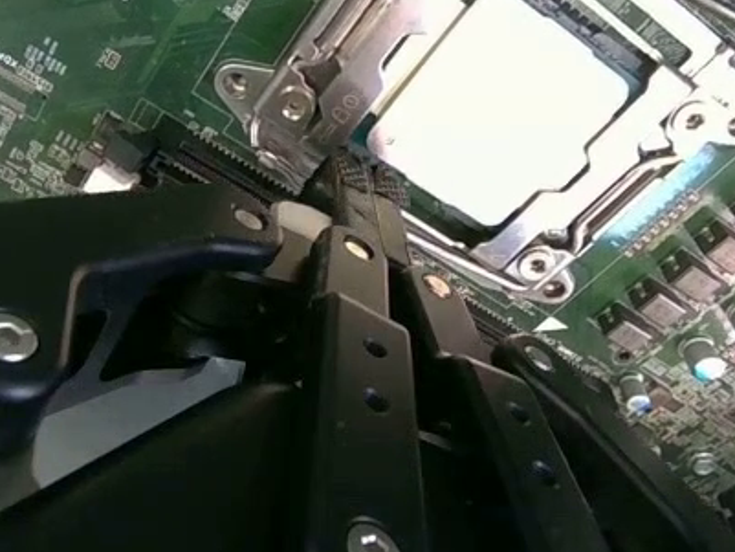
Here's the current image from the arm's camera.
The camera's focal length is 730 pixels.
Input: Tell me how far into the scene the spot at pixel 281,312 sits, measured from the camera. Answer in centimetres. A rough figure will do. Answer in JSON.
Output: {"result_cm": 11}
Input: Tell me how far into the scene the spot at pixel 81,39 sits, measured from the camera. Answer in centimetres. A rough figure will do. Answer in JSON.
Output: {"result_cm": 15}
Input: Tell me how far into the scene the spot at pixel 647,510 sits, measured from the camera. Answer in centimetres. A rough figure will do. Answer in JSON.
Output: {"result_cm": 10}
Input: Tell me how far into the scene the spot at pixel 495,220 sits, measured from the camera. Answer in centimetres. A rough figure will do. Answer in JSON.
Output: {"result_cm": 17}
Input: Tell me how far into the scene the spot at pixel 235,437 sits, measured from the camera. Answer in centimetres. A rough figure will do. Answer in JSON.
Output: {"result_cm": 8}
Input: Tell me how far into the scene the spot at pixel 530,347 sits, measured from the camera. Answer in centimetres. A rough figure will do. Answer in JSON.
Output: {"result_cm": 12}
